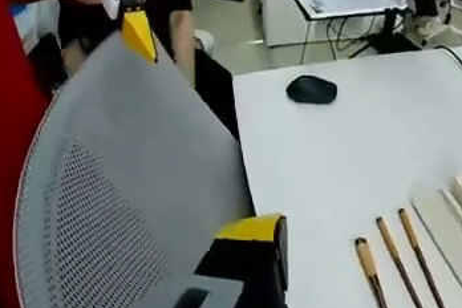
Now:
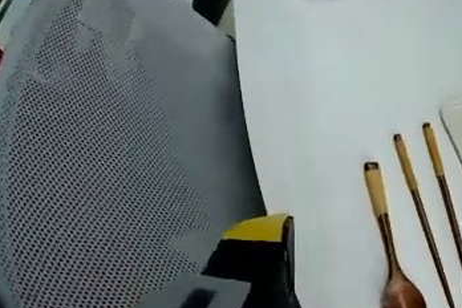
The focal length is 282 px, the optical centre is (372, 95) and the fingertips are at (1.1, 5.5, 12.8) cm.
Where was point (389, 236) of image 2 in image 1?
[380, 291]
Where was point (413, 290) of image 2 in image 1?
out of view
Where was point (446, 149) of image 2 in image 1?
[419, 227]
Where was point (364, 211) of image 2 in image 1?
[357, 276]
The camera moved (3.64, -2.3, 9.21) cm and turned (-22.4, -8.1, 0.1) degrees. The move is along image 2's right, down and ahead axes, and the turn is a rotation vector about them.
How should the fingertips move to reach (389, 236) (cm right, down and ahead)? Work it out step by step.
Match in image 1: (380, 291)
Lens distortion: too large to triangulate
Estimated depth ≈ 24.4 cm
Right of the camera ≈ 1.7 cm
Down from the camera ≈ 13.4 cm
Offset = (right, down, depth) - fingertips = (1.7, 13.4, 24.4) - (1.1, 5.5, 12.8) = (0.6, 7.9, 11.6) cm
Would closing now pinch that exact spot? no
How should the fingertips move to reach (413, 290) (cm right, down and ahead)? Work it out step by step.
Match in image 1: out of view, so can't triangulate
Estimated depth ≈ 21.4 cm
Right of the camera ≈ 3.8 cm
Down from the camera ≈ 18.1 cm
Offset = (right, down, depth) - fingertips = (3.8, 18.1, 21.4) - (1.1, 5.5, 12.8) = (2.7, 12.6, 8.6) cm
Would closing now pinch that exact spot? no
